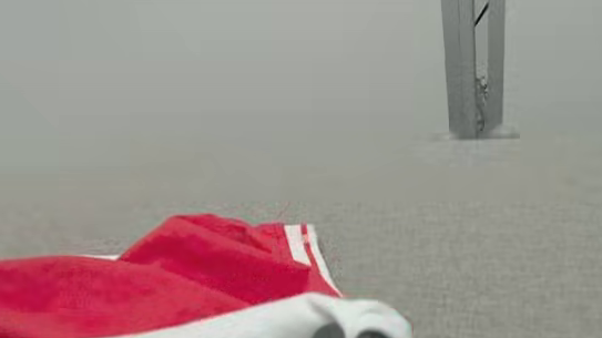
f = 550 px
Operator: what is distance between pixel (x=532, y=45) and pixel (x=289, y=13)
1. 0.282 m
2. 0.130 m
3. 0.612 m
Robot: 1
Operator: Range to pixel (x=206, y=12)?
1. 1.081 m
2. 0.737 m
Robot: 2
Operator: Of pixel (x=473, y=234) and pixel (x=289, y=13), which one is farther from the camera?
1. pixel (x=289, y=13)
2. pixel (x=473, y=234)
Robot: 1
Operator: what is distance between pixel (x=206, y=12) and pixel (x=473, y=234)
1. 0.538 m
2. 0.248 m
Robot: 1
Operator: Say which is nearer to the lens: pixel (x=421, y=173) or pixel (x=532, y=45).
1. pixel (x=532, y=45)
2. pixel (x=421, y=173)
Robot: 2
Operator: From the camera, how far is pixel (x=224, y=161)?
1. 2.778 m
2. 1.525 m
3. 0.837 m
4. 0.460 m
Robot: 4
